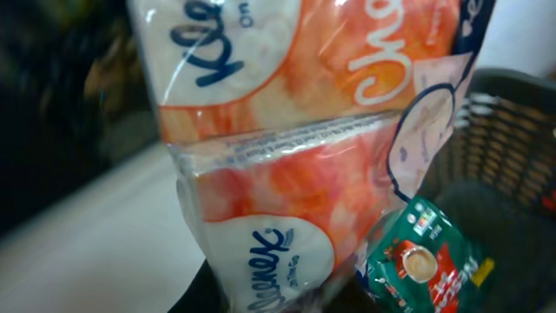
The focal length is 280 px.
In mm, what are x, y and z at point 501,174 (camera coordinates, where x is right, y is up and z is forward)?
(411, -32, 514)

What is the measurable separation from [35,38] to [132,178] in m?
0.218

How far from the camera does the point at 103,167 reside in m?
0.455

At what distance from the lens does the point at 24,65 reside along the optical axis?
13.72 inches

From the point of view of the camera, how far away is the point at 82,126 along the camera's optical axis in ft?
1.348

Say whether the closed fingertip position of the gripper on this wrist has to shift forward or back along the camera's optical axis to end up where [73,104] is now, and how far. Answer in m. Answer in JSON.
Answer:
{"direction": "forward", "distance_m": 0.298}

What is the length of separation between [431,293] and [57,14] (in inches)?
25.27

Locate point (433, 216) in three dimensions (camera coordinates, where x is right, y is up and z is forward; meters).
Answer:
(0.265, -0.103, 0.482)

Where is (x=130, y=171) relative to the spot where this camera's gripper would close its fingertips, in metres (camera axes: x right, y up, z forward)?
(-0.237, 0.010, 0.356)

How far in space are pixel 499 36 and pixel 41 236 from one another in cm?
94.1

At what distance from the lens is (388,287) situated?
44.1cm

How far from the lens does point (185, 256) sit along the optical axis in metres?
0.578

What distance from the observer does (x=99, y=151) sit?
43.9cm

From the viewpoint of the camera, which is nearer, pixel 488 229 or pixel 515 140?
pixel 515 140

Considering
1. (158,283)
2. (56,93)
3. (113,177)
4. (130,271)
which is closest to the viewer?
(56,93)

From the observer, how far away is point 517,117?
43.1 centimetres

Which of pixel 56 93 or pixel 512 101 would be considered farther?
pixel 512 101

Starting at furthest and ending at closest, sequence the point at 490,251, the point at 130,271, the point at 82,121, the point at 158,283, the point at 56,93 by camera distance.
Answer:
the point at 158,283
the point at 130,271
the point at 490,251
the point at 82,121
the point at 56,93

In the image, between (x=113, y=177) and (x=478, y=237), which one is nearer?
(x=113, y=177)

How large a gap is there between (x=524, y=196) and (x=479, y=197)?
71 mm

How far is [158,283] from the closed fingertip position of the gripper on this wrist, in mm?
600

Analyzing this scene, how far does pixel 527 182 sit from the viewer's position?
478mm

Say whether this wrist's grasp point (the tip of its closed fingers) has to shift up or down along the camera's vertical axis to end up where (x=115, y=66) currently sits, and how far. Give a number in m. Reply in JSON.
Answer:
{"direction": "up", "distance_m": 0.161}

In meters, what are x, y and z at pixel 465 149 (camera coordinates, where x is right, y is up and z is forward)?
(0.361, 0.014, 0.542)

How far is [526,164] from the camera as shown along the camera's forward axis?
460 millimetres

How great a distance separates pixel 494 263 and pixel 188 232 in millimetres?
553

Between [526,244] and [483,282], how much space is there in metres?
0.105
